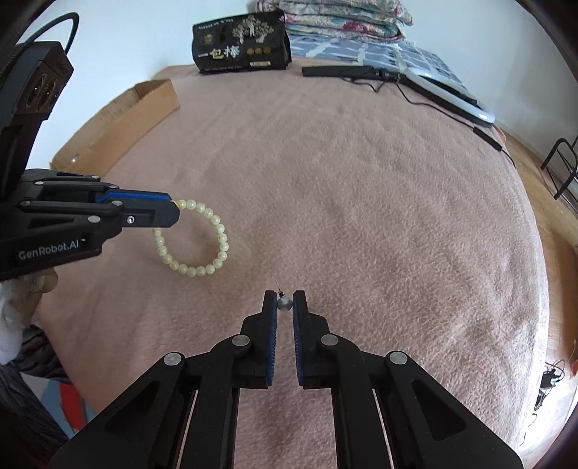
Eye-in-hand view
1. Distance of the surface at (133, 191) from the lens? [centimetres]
12.5 centimetres from the camera.
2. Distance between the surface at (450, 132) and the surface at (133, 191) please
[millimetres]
Somewhere around 415 millimetres.
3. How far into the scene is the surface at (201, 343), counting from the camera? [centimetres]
I'd say 14.1 centimetres.
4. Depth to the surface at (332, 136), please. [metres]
The camera is 0.242 metres from the surface at (332, 136).
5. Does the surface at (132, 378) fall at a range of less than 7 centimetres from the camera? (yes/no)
no
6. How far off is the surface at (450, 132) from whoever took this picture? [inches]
I'd say 9.9 inches.
